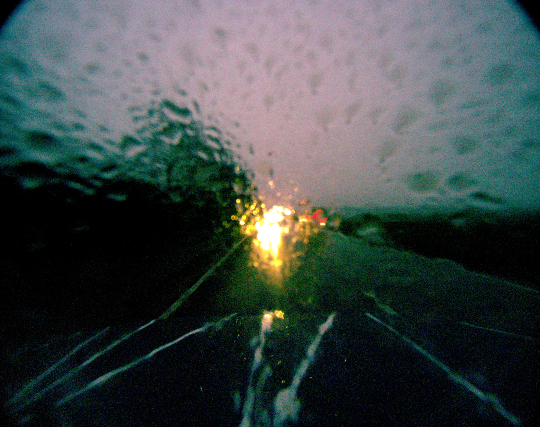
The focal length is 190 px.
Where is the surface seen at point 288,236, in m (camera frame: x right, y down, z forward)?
(1.28, 1.61, 13.64)

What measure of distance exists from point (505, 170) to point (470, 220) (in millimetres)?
58399

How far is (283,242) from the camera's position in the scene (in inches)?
430

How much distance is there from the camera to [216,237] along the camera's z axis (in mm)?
17004

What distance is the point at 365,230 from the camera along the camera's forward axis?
2688cm

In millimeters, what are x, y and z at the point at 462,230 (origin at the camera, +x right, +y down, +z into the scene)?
(23962, 2095, 24120)

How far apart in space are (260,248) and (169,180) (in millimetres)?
14568

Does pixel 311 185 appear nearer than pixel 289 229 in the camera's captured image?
Yes

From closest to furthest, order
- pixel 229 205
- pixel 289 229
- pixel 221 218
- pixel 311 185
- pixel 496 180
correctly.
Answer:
pixel 496 180
pixel 311 185
pixel 289 229
pixel 221 218
pixel 229 205

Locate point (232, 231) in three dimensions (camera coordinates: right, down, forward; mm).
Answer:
(-4344, 2036, 22063)

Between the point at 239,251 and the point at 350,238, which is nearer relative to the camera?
the point at 239,251

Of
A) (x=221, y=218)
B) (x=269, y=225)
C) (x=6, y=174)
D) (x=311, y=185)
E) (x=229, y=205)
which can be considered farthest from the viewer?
(x=229, y=205)

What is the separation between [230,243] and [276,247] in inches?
143

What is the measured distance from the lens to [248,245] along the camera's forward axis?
1024 cm

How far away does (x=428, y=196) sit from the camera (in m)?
2.09

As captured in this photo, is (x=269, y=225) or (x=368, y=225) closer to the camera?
(x=269, y=225)

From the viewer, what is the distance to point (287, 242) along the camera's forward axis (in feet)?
35.4

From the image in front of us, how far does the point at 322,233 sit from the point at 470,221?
41.8 m

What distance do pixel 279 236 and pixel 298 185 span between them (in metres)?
11.7

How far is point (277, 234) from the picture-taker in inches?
598

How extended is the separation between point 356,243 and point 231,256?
22.6ft

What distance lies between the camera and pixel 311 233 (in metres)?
14.0

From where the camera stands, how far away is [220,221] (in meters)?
31.8
